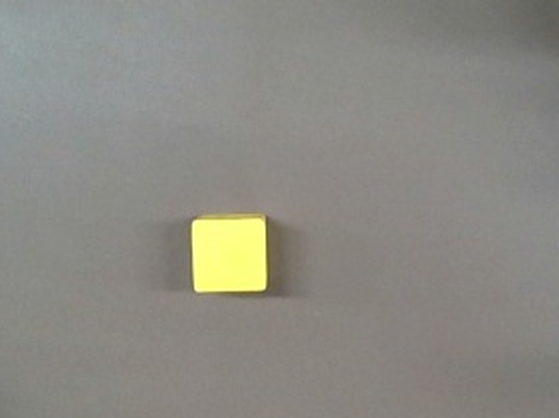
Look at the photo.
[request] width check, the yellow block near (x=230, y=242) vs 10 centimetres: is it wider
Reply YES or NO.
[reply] NO
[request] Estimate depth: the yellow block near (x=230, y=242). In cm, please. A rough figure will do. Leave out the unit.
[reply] 52
